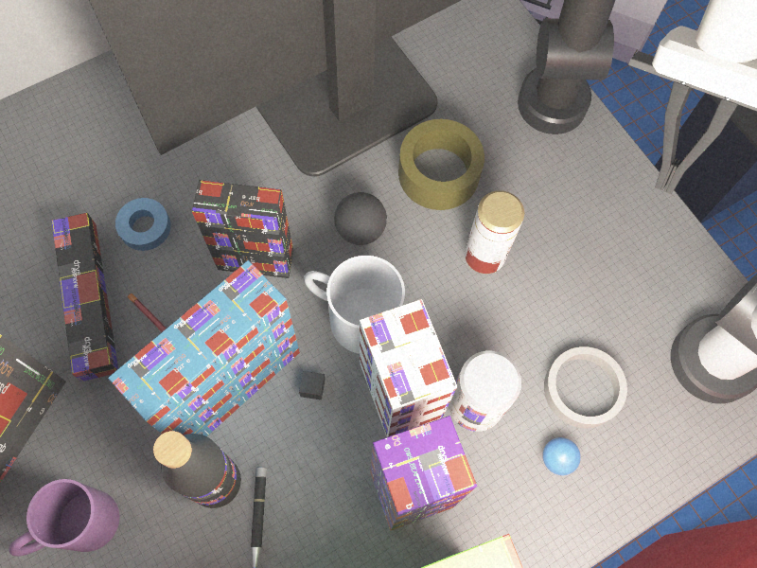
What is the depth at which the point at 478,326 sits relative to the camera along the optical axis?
39.20 inches

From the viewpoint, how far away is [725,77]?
0.58 m

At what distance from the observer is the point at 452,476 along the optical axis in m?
0.72

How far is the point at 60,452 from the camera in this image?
92.9 cm

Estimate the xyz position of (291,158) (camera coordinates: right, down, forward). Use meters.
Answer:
(-0.116, -0.168, 1.068)

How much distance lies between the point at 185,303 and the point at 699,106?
51.31 inches

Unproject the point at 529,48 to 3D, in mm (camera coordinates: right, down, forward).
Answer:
(217, -338, 1147)

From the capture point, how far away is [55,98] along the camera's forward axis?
1101 millimetres

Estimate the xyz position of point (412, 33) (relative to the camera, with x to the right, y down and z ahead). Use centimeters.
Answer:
(4.8, -36.1, 115.2)

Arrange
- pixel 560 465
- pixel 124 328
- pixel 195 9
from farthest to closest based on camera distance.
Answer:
pixel 124 328 → pixel 560 465 → pixel 195 9

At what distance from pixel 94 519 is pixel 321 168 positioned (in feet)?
1.67

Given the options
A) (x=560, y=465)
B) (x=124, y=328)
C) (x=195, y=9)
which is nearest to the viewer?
(x=195, y=9)

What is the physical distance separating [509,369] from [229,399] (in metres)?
0.31

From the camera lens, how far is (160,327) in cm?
97.9

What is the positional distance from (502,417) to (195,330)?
38.9 cm

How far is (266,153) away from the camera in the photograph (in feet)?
3.53

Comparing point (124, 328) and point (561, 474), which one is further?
point (124, 328)

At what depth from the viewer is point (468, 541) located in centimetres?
90.4

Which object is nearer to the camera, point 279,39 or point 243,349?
point 243,349

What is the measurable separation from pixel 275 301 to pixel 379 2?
0.41 meters

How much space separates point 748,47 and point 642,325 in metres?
0.49

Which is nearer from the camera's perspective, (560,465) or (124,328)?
(560,465)

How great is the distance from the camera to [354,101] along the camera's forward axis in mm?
1065
